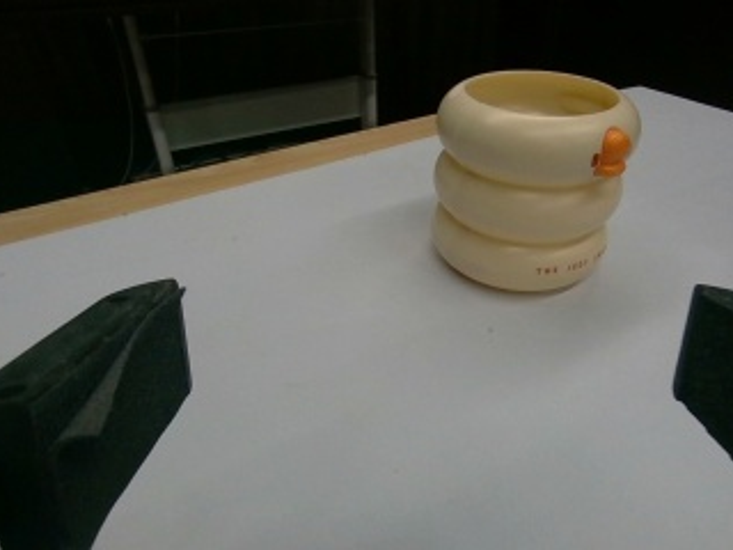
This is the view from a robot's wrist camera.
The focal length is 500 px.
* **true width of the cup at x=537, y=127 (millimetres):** 97
